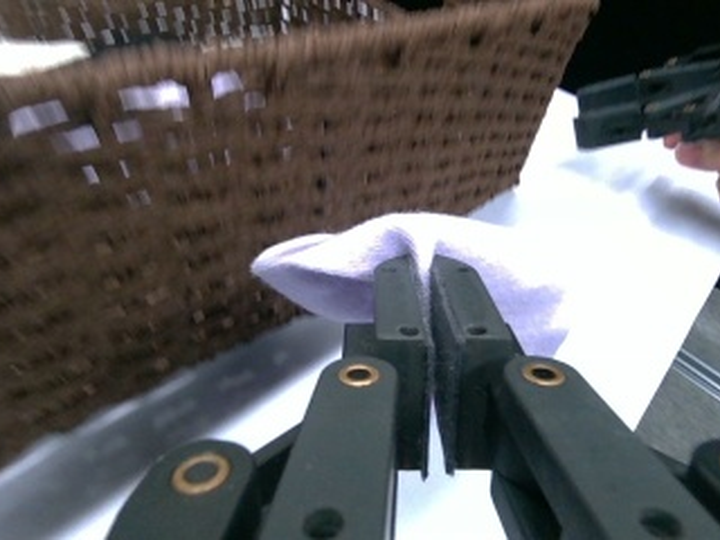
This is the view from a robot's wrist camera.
**Question:** Which is farther away in this picture, the point at [28, 66] or the basket wall located at [120, 203]?
**Answer:** Of the point at [28, 66] and the basket wall located at [120, 203], the one sitting further away is the point at [28, 66].

**Question:** Which of the point at [365, 208] and the point at [79, 176] is at the front, depth-wise?
**Answer:** In this photo, of the point at [365, 208] and the point at [79, 176], the one closer to the camera is the point at [79, 176].

**Question:** How far back from the lens is the point at [88, 428]? (in mm)
**Answer:** The photo places the point at [88, 428] at a depth of 168 millimetres.

